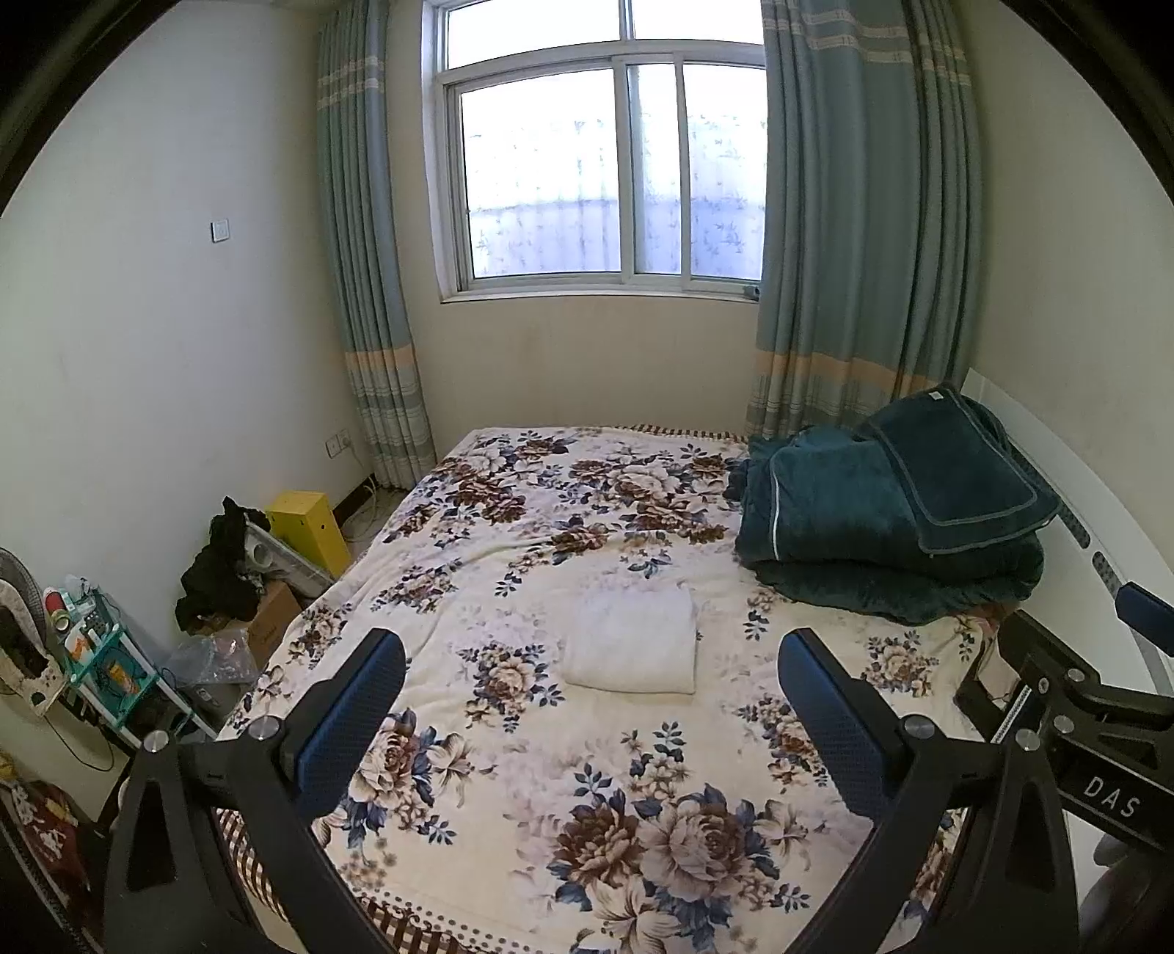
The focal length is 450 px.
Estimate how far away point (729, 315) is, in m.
1.52
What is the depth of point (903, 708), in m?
0.68
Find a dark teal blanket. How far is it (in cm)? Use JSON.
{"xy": [881, 514], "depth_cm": 83.1}
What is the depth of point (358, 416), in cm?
213.9
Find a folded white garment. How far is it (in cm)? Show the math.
Pixel: (633, 641)
Edge pixels: (566, 631), (696, 636)
Apparent size = sqrt((696 - 566)^2 + (636 - 631)^2) = 130 px
Actual size ≈ 27.2 cm
Distance = focal length * actual size / apparent size = 450 * 27.2 / 130 = 94.2 cm
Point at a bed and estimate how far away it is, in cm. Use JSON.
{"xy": [514, 845], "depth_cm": 55.4}
